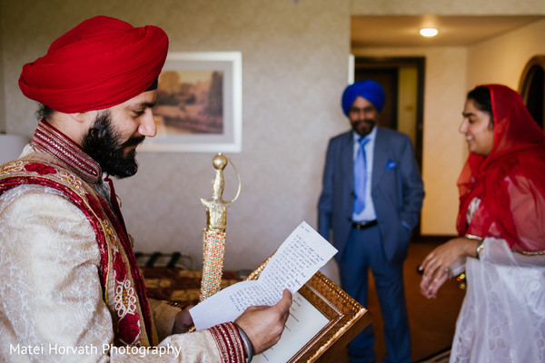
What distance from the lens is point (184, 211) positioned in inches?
167

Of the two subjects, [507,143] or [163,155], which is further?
[163,155]

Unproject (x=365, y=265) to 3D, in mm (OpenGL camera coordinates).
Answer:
(683, -616, -3340)

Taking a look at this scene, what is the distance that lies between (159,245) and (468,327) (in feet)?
9.61

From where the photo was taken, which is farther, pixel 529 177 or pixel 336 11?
pixel 336 11

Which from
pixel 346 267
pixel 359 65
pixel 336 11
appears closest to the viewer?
pixel 346 267

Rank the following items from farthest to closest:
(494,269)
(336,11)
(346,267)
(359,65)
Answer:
(359,65) → (336,11) → (346,267) → (494,269)

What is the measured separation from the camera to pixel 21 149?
3.36 metres

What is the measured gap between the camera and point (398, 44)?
6223mm

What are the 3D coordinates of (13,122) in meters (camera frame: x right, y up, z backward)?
(-2.39, 0.54, -4.19)

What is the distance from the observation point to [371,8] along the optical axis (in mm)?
4000

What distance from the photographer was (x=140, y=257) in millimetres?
3951

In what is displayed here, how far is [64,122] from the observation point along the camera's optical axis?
1.20 meters

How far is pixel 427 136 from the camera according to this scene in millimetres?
6789

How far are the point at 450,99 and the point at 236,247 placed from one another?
166 inches

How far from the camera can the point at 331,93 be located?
405 centimetres

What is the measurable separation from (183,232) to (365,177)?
1849 mm

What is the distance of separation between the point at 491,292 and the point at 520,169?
1.95 ft

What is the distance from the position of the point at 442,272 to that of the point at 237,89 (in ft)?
8.46

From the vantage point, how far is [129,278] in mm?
1165

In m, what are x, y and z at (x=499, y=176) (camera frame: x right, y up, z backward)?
(1.09, 0.02, -2.20)

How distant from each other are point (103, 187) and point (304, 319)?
701 millimetres
